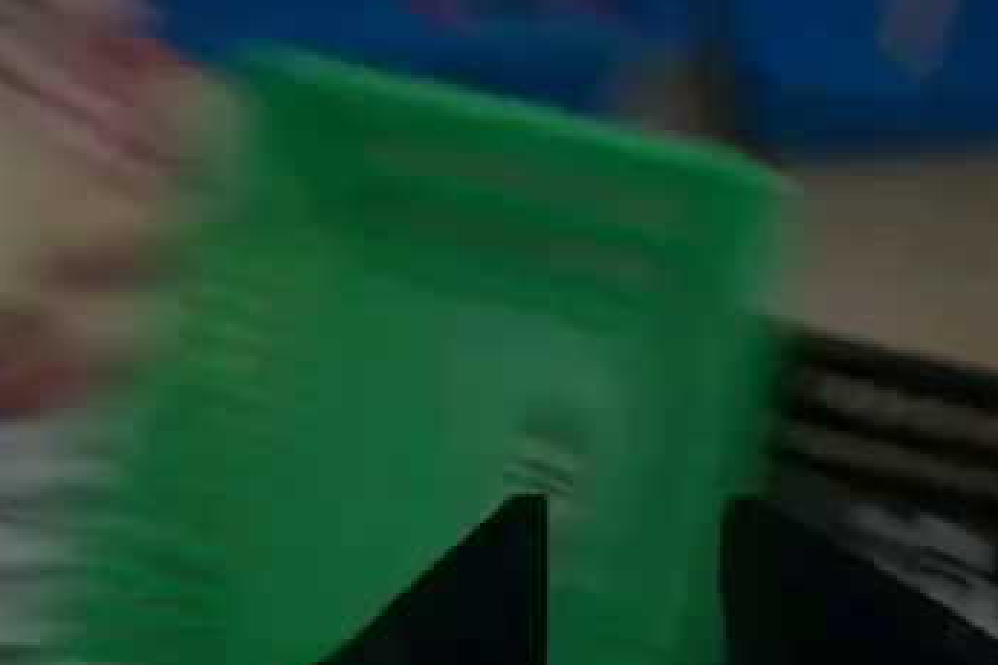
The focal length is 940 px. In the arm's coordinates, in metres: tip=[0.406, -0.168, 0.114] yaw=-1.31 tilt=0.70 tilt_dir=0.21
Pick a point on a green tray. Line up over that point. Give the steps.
Green tray: pixel (470, 333)
Going straight down, the gripper lands at: (580, 632)
Offset right in the picture ≈ -0.027 m
Offset up in the picture ≈ 0.070 m
Picture right, in the arm's axes = (cos(yaw), sin(yaw)) = (cos(-1.31), sin(-1.31)) = (0.258, -0.966)
Picture up, in the arm's axes = (-sin(yaw), cos(yaw)) = (0.966, 0.258)
Move = offset right * picture right + offset up * picture up = -0.027 * (0.258, -0.966) + 0.070 * (0.966, 0.258) = (0.061, 0.044) m
Goal = tip + move = (0.406, -0.168) + (0.061, 0.044) = (0.467, -0.124) m
Distance to move = sqrt(0.061^2 + 0.044^2) = 0.075 m
Lined up to begin with (within 0.02 m)? 0.075 >= 0.02, so no
